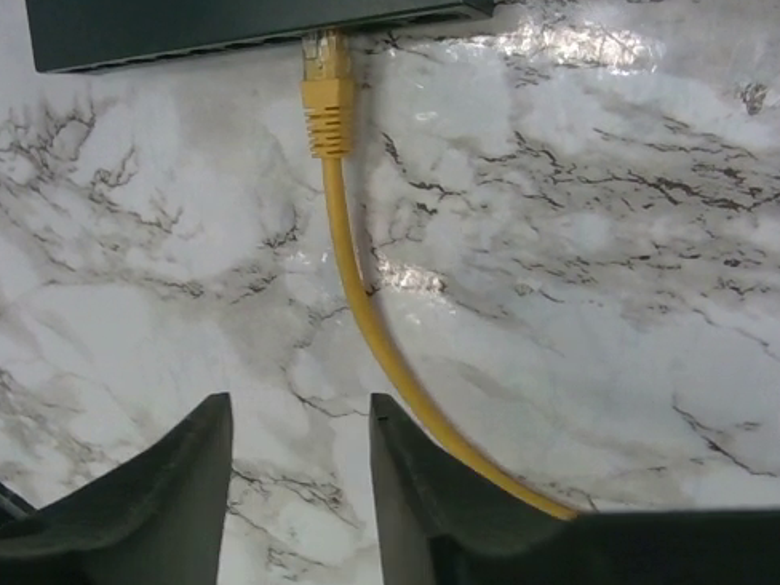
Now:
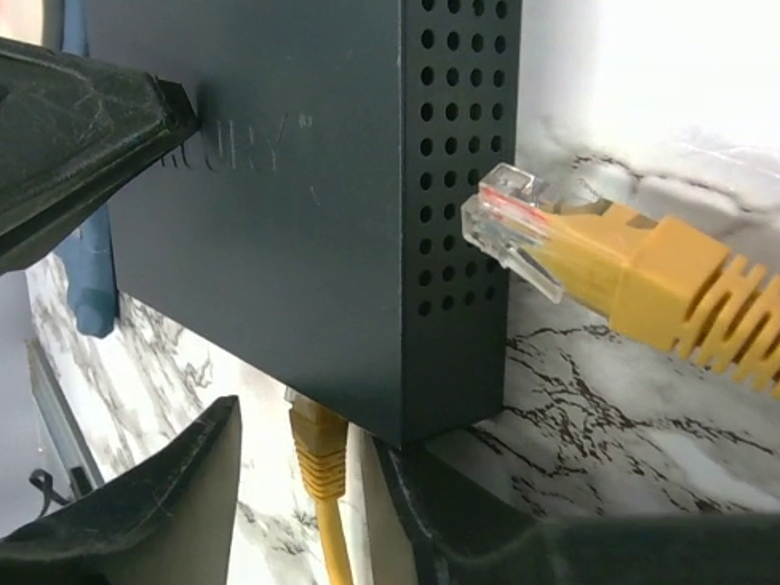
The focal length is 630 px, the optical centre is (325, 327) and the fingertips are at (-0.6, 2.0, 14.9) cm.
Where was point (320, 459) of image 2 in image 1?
[340, 109]
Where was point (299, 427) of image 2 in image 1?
[314, 89]
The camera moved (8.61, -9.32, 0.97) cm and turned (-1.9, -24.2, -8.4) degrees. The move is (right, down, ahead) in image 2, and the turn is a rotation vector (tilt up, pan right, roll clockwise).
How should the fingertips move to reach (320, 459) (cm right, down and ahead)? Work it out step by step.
In image 1: (340, 109)
Lens distortion: small
Corrected for the turn = (340, 109) rotated by (1.9, 24.2, 8.4) degrees = (668, 84)
Shift in y = 84 - 459 = -375 px
Pixels from centre = 84 - 327 = -243 px
Depth = (focal length × move down - pixels from centre × move ahead) / shift = (630 × (-9.32) - (-243) × 0.97) / (-375) = (-5871.6 - (-235.71)) / (-375) = -5635.89 / (-375) = 15.0 cm
Right of the camera = (x - centre x) × depth / focal length = (320 - 325) × 15.0 / 630 = -0.1 cm
Down from the camera = (y - centre y) × depth / focal length = (459 - 327) × 15.0 / 630 = 3.1 cm
Offset = (right, down, depth) - fingertips = (-0.1, 3.1, 15.0) - (-0.6, 2.0, 14.9) = (0.5, 1.1, 0.1) cm
Between the fingers? yes
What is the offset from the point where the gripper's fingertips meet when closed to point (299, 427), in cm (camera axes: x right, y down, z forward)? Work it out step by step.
In image 1: (314, 89)
Lens distortion: small
Corrected for the turn = (314, 89) rotated by (1.9, 24.2, 8.4) degrees = (639, 61)
Shift in y = 61 - 427 = -366 px
Pixels from centre = 61 - 327 = -266 px
Depth = (focal length × move down - pixels from centre × move ahead) / shift = (630 × (-9.32) - (-266) × 0.97) / (-366) = (-5871.6 - (-258.02)) / (-366) = -5613.58 / (-366) = 15.3 cm
Right of the camera = (x - centre x) × depth / focal length = (299 - 325) × 15.3 / 630 = -0.6 cm
Down from the camera = (y - centre y) × depth / focal length = (427 - 327) × 15.3 / 630 = 2.4 cm
Offset = (right, down, depth) - fingertips = (-0.6, 2.4, 15.3) - (-0.6, 2.0, 14.9) = (0.0, 0.4, 0.4) cm
Between the fingers? yes
